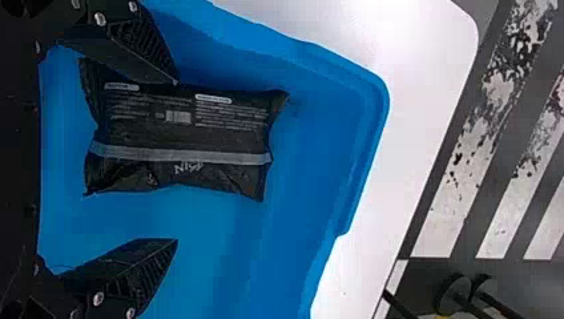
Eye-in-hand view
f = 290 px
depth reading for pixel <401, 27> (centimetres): 28
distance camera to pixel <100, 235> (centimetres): 21
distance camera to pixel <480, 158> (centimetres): 173
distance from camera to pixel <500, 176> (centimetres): 188
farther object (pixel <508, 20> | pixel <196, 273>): pixel <508, 20>
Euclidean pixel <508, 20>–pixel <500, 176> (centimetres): 96
